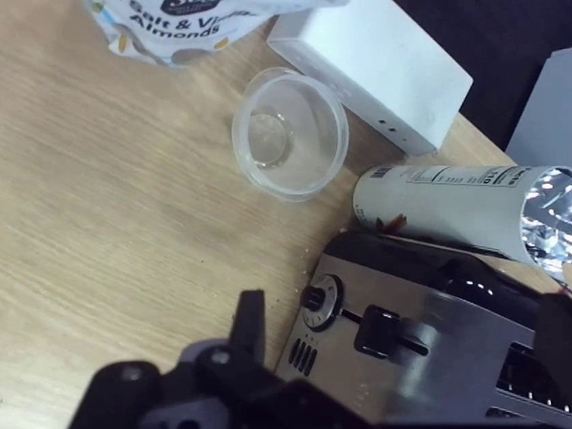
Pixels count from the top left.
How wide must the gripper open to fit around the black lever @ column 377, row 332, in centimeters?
2.9 cm
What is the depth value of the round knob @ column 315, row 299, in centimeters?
42.2 cm
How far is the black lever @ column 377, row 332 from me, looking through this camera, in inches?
13.4 in
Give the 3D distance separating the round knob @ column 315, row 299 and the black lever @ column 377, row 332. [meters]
0.093 m
